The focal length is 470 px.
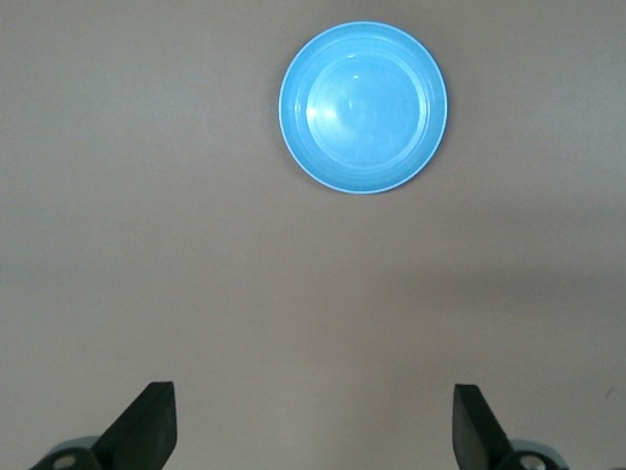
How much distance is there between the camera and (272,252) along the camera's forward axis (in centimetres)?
62.4

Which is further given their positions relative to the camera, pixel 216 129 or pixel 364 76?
pixel 216 129

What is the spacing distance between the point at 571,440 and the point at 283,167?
53.8 centimetres

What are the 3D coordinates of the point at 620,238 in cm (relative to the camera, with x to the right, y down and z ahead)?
(38.9, 0.4, 57.0)

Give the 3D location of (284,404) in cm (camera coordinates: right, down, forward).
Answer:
(-3.9, 23.6, 66.0)

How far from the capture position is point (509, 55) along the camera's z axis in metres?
0.549

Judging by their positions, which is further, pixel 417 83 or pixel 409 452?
pixel 409 452

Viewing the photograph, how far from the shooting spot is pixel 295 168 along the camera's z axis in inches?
23.69

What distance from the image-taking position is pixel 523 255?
0.587 meters

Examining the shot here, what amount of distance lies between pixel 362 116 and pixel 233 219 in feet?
0.694

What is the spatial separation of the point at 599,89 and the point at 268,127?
16.00 inches

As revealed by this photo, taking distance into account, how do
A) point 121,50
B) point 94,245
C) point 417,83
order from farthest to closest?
point 94,245, point 121,50, point 417,83

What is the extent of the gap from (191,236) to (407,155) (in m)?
0.298

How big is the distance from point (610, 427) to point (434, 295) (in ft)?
1.010

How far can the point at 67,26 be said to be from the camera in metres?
0.605

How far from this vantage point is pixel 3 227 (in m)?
0.660

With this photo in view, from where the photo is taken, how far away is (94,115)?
2.033ft

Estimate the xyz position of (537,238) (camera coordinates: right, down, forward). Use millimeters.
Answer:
(286, 4, 581)

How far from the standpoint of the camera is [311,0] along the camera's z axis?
566 millimetres

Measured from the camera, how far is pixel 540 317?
59.8cm

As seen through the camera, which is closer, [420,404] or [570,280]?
[570,280]

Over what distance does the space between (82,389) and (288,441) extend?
0.991 ft

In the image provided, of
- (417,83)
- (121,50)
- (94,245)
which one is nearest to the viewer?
(417,83)
